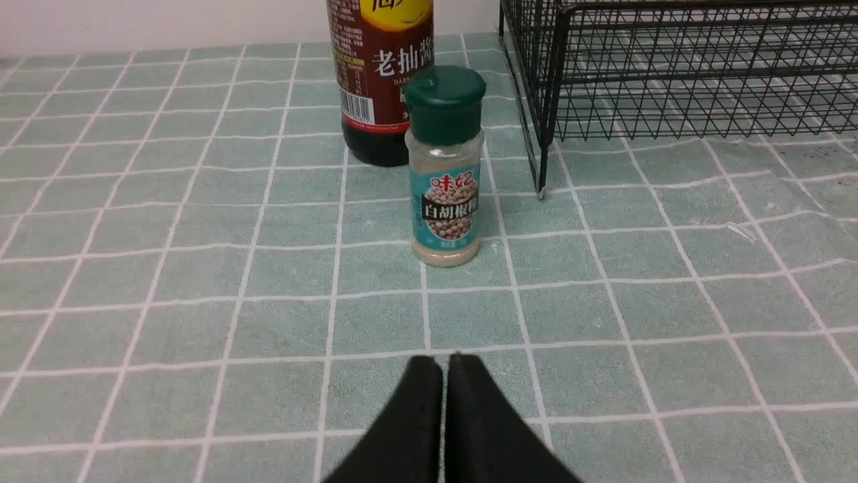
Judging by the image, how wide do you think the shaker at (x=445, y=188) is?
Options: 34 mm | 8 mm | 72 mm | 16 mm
34 mm
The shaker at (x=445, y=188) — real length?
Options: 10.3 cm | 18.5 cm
10.3 cm
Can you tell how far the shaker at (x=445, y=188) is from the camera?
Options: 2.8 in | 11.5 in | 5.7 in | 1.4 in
11.5 in
